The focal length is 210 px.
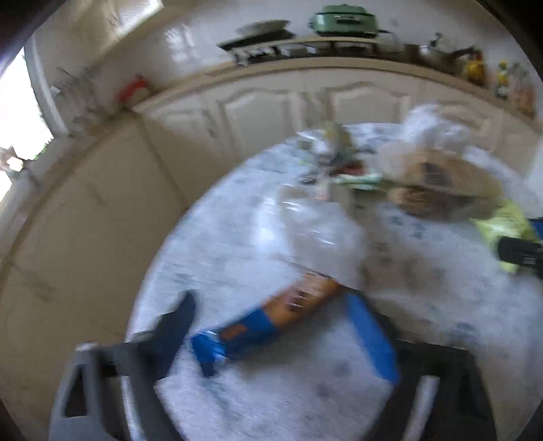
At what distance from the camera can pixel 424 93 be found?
0.467 m

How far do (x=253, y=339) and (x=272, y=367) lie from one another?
0.026 meters

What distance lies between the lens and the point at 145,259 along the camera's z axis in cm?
97.7

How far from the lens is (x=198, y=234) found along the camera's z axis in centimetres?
19.3

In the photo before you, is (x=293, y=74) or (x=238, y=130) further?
(x=238, y=130)

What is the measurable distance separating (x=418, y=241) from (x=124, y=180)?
1066 mm

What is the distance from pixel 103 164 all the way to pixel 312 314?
0.990 meters

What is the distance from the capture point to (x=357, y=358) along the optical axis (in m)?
0.103

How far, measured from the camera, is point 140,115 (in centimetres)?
76.8

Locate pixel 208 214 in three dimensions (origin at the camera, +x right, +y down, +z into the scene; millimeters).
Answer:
(-63, -24, 208)

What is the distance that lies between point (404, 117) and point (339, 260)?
2.503 ft

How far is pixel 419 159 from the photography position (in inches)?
5.05

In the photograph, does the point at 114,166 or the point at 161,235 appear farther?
the point at 161,235

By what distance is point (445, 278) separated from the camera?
0.380 feet

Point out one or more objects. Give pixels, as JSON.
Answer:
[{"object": "crumpled clear plastic bag", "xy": [315, 231]}]

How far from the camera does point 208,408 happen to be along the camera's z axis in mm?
96

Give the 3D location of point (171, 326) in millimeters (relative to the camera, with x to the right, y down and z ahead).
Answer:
(-41, 36, 76)

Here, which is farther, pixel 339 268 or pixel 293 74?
pixel 293 74
